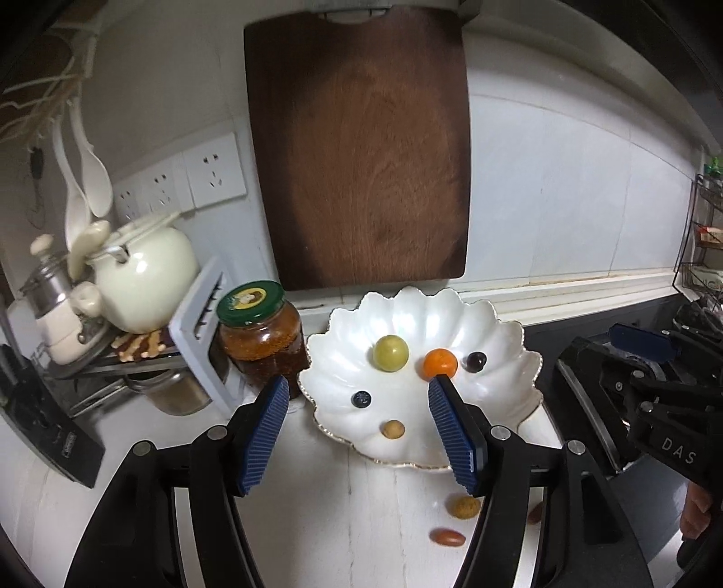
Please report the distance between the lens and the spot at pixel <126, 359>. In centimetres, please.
roughly 24.9cm
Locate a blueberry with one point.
<362, 399>
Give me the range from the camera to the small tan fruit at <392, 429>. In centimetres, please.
roughly 27.7cm
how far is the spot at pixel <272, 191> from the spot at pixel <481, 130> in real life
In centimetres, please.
roughly 29.1cm
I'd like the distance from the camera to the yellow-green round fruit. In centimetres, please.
roughly 35.1cm
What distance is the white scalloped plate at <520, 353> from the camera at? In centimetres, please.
roughly 30.7cm
